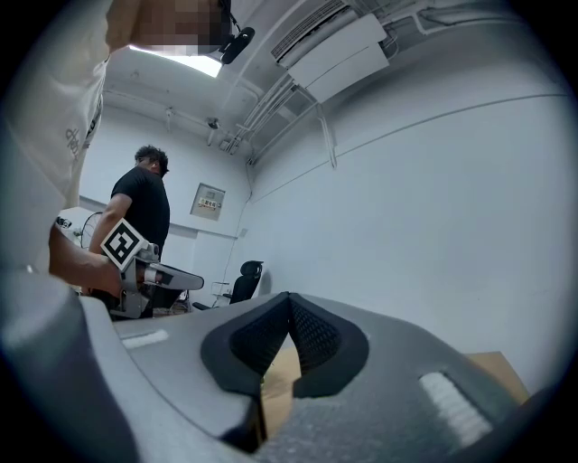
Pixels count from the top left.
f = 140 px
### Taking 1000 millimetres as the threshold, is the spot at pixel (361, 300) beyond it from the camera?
Nope

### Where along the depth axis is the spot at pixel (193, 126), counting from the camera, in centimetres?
Roughly 166.4 centimetres

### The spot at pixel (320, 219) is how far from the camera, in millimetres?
Roughly 1106 millimetres

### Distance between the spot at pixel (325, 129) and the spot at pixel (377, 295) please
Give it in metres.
Roughly 1.498 metres

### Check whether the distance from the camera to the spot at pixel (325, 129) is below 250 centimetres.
Yep

